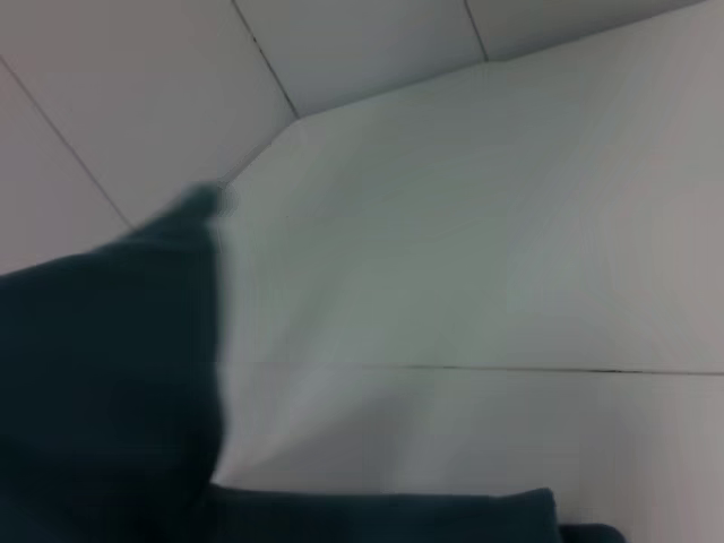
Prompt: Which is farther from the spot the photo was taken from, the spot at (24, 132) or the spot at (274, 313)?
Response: I think the spot at (24, 132).

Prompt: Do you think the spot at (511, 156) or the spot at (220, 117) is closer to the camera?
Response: That's the spot at (511, 156).

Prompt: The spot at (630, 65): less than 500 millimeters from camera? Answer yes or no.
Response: No

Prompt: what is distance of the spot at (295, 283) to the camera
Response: Estimated at 700 millimeters.

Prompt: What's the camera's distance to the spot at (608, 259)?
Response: Roughly 490 millimeters from the viewpoint.

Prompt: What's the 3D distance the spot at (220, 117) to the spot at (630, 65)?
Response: I'd say 634 millimeters.

